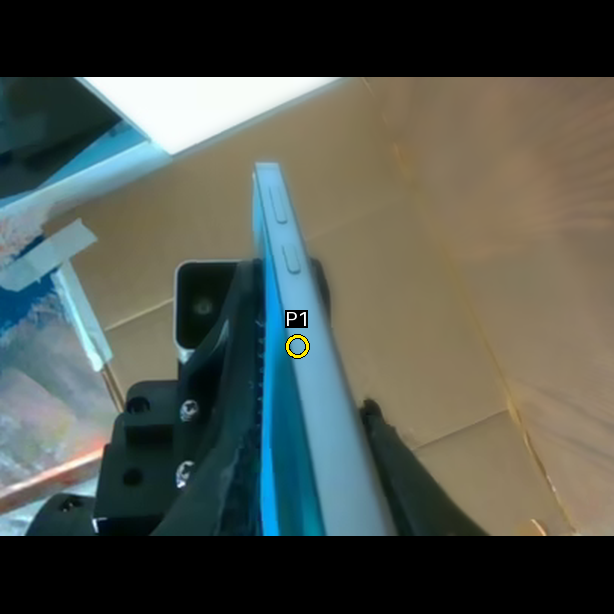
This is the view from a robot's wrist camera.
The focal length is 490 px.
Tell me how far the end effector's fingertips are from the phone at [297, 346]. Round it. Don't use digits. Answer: one inch
